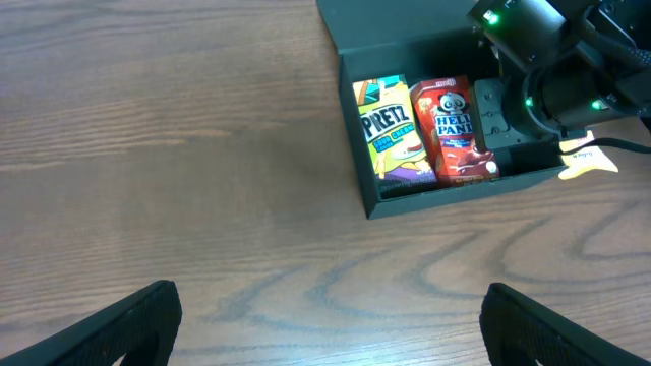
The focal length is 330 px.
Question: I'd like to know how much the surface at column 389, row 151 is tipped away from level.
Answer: 6°

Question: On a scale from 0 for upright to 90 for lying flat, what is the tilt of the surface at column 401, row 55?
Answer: 4°

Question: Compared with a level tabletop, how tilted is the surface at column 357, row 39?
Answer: 24°

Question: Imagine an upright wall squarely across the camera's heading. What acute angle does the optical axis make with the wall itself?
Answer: 17°

